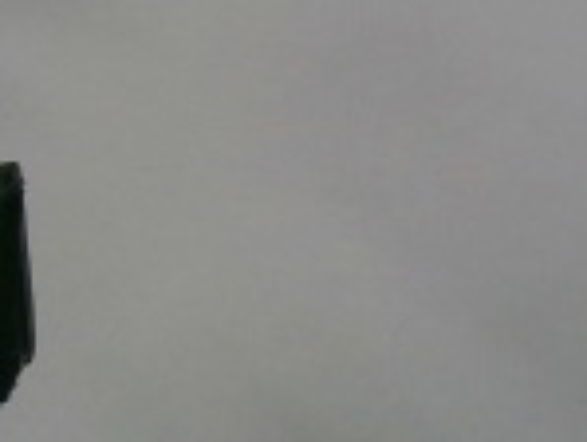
The spot at pixel 29,69 to the spot at pixel 72,219, how far? Use m. 0.081 m
Work out whether the spot at pixel 29,69 or the spot at pixel 451,191 is the more distant one. The spot at pixel 29,69
For my depth test, please say which of the spot at pixel 380,376 and the spot at pixel 72,219 is the farther object. The spot at pixel 72,219
how far away is the spot at pixel 258,57 from the camera in this shot
Use m. 0.281 m
the camera and the spot at pixel 533,171 less than 0.17 m apart? Nope
How far does the camera sit from the spot at pixel 360,372? Use m. 0.198 m
